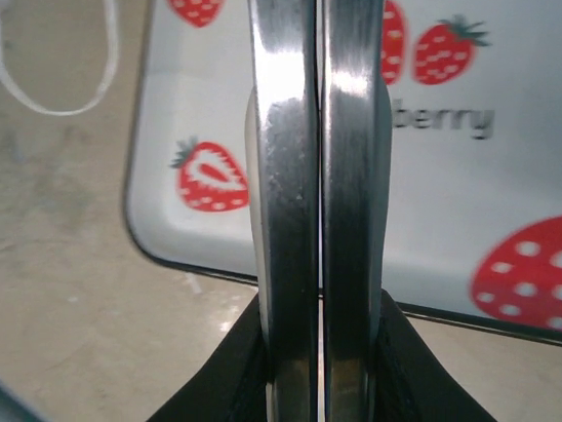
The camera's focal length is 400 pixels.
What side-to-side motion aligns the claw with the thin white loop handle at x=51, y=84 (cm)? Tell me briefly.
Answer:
23.0 centimeters left, approximately.
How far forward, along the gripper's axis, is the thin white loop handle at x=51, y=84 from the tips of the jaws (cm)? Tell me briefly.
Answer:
Around 26.1 centimeters to go.
